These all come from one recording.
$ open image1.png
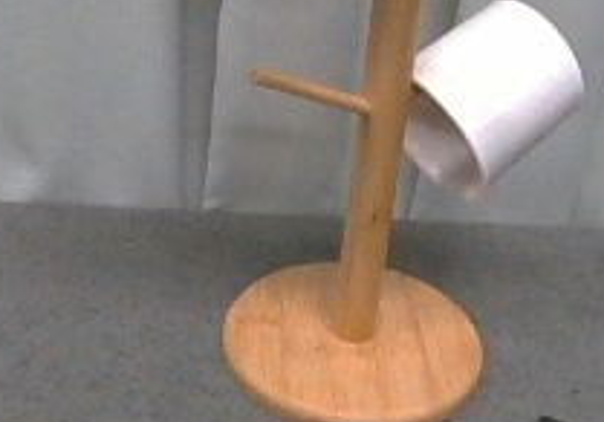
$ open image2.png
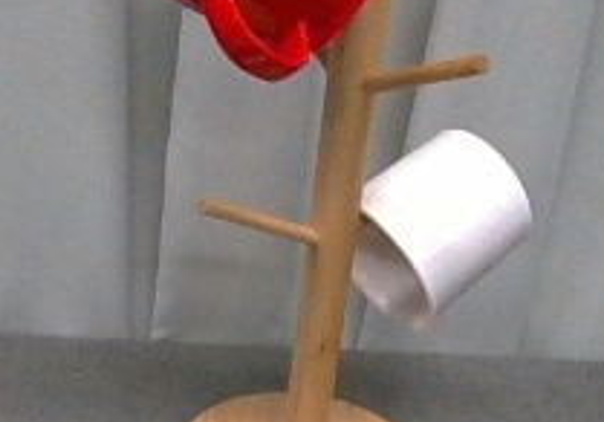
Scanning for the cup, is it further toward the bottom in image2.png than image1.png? yes
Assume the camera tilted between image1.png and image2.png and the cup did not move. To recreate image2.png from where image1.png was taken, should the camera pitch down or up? up
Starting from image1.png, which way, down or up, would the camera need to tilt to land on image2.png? up
